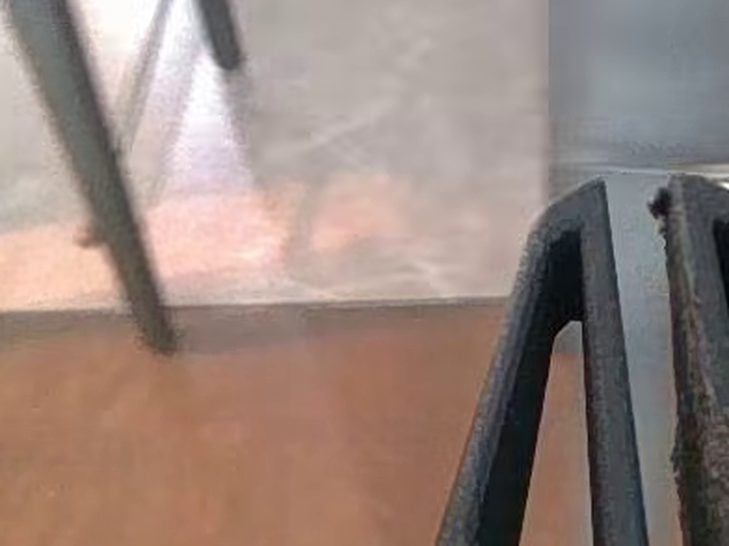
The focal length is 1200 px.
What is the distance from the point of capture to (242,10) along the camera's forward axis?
141.6 centimetres

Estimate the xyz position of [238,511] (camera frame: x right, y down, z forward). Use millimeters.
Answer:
(-89, 179, 926)

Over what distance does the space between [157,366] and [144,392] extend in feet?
0.09

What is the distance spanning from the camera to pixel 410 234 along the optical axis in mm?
1114

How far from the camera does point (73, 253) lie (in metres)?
1.15

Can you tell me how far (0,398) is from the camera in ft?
3.40

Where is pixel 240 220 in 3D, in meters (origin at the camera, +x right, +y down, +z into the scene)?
(-0.110, -0.050, 1.159)

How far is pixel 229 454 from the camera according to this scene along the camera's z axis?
964 mm

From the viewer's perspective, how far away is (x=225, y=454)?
96.4 cm

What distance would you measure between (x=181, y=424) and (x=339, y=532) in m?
0.17

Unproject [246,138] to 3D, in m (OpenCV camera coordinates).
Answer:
(-0.113, -0.137, 1.248)

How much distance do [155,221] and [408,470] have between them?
387mm

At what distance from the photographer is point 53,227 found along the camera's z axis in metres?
1.18

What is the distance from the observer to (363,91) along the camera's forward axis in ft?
4.20

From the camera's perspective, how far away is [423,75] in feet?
4.23
